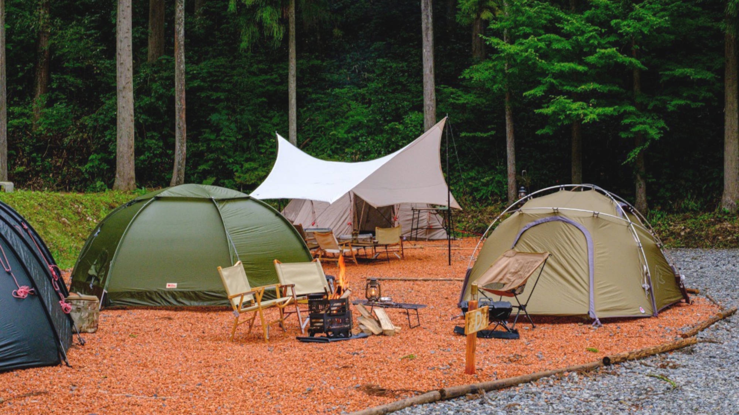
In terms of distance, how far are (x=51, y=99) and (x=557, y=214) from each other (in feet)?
55.1

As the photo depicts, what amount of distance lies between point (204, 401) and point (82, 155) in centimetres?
1519

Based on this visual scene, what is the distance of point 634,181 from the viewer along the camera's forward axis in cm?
1501

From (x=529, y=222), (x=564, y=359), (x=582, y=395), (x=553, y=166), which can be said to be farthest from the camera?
(x=553, y=166)

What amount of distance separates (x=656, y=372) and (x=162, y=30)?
60.6 feet

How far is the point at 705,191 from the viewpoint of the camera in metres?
14.2

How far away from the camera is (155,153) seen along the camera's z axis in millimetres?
17641

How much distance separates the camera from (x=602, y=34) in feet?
46.3

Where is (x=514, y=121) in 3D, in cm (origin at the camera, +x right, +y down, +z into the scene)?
(415, -249, 1736)

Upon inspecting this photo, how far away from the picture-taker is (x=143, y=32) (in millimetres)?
20234

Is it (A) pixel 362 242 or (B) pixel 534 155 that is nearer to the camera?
(A) pixel 362 242

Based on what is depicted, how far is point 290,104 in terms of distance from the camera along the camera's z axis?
16953 millimetres

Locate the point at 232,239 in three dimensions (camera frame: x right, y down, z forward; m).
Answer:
(-1.62, 0.37, 7.15)

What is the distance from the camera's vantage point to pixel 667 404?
12.6 feet

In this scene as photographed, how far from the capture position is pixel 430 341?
5.40m

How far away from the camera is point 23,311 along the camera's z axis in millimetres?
4543

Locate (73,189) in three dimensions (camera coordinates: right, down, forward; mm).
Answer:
(-7741, -459, 15797)

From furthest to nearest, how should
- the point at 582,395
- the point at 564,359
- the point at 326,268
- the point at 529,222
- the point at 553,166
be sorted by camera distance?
the point at 553,166, the point at 326,268, the point at 529,222, the point at 564,359, the point at 582,395

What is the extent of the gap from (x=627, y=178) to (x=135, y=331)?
43.4ft

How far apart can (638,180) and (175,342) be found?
1185cm

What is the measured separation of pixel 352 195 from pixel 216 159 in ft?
21.3

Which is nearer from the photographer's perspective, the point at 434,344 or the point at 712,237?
the point at 434,344

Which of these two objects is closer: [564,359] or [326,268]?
[564,359]
